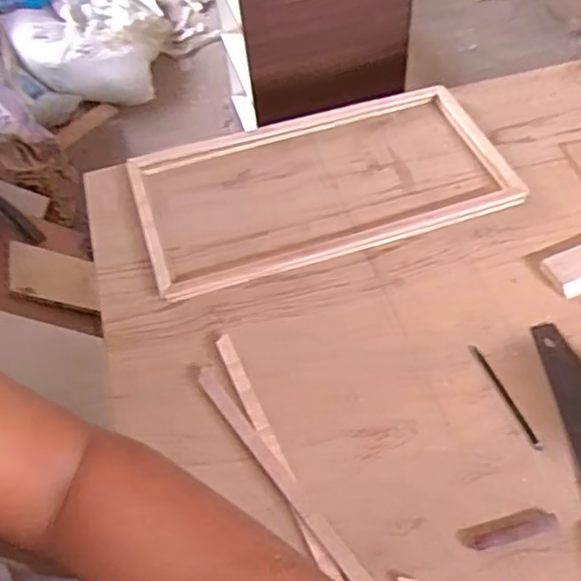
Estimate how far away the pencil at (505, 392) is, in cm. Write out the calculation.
Edges: (471, 345), (540, 450)
True size across the view ≈ 17.6 cm
Size in pixels = sqrt((540 - 471)^2 + (450 - 345)^2) = 126 px
Focal length ≈ 650 px
Depth = focal length * true size / size in pixels = 650 * 17.6 / 126 = 90.8 cm
